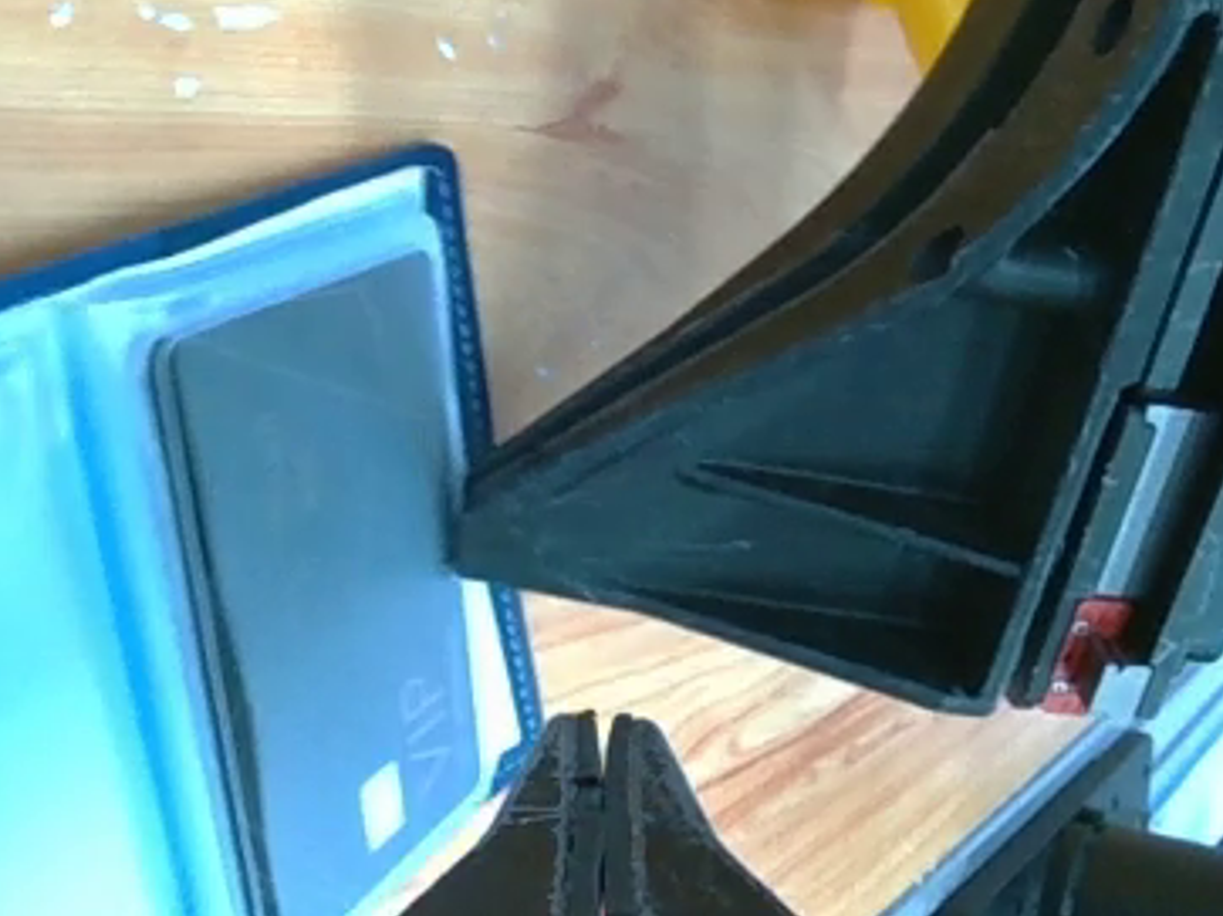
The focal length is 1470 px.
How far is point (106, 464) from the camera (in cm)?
16.4
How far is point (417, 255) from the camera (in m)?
0.201
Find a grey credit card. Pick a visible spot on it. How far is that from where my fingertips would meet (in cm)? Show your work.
Where the fingertips would meet: pixel (600, 744), depth ≈ 14.9 cm
Grey credit card: pixel (315, 387), depth ≈ 18.7 cm
Forward = object depth − fingertip depth = 18.7 − 14.9 = 3.8 cm
Right of the fingertips ≈ -3.7 cm
Down from the fingertips ≈ -4.1 cm
Distance = √(forward² + right² + down²) = √(3.8² + (-3.7)² + (-4.1)²) = 6.7 cm
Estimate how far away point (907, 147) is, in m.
0.204
